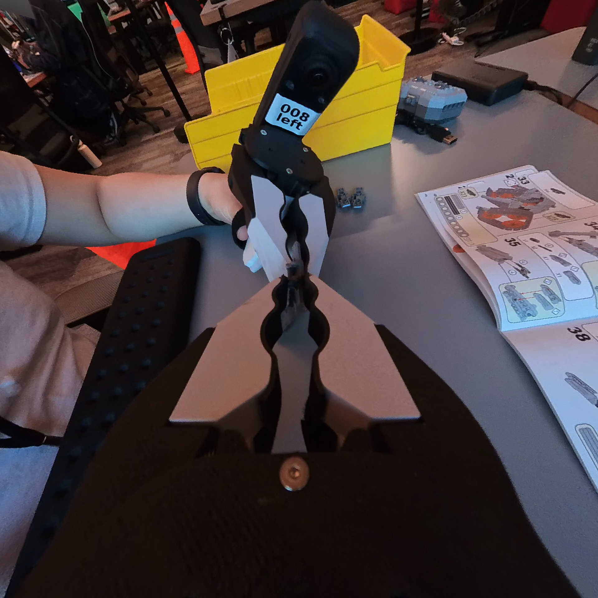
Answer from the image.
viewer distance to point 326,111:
321 millimeters.
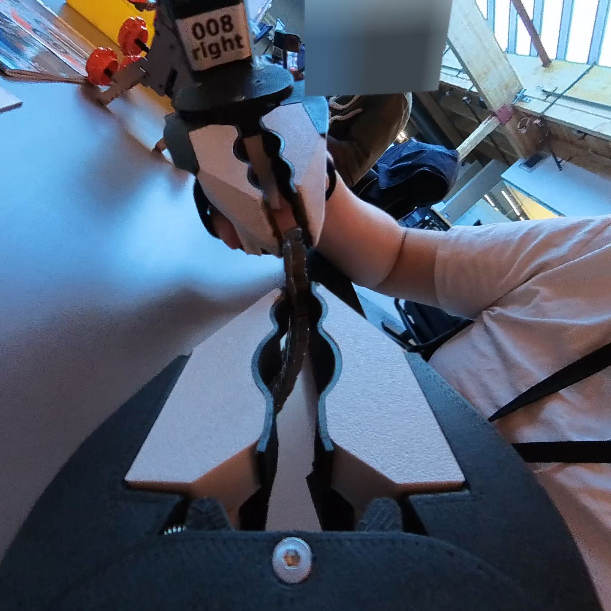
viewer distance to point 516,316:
360 millimeters.
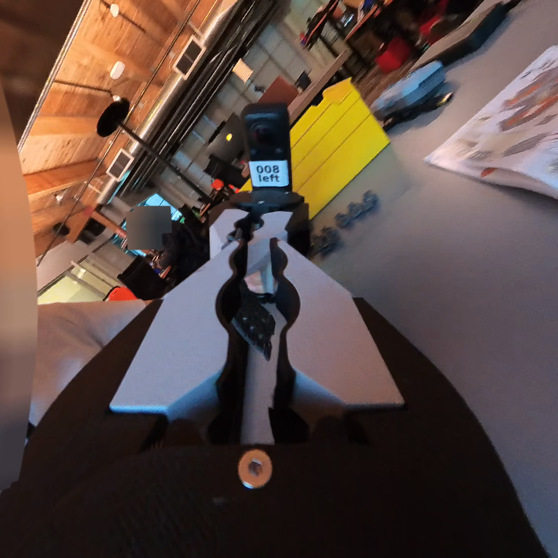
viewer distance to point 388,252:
262 millimeters.
